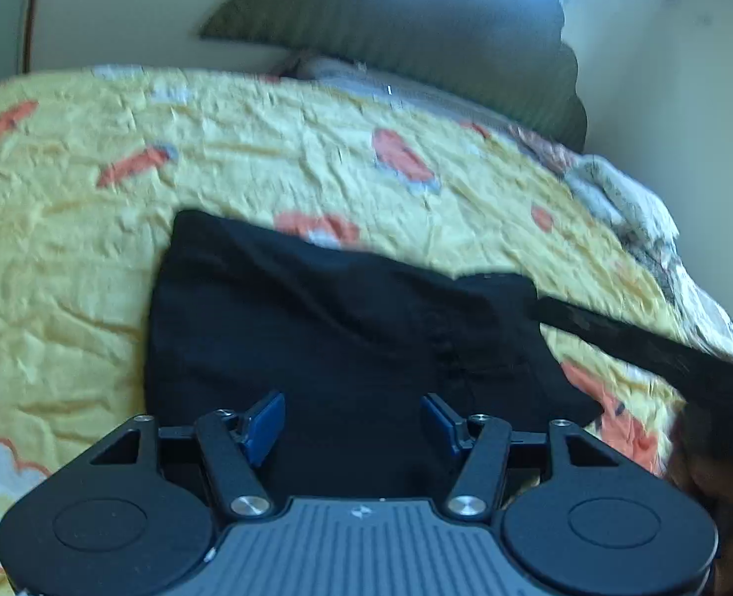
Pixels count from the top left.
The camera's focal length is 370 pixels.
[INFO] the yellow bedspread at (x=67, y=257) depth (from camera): 7.7in
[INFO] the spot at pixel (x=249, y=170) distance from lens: 13.8in
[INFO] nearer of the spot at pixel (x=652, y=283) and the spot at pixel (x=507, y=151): The spot at pixel (x=652, y=283)
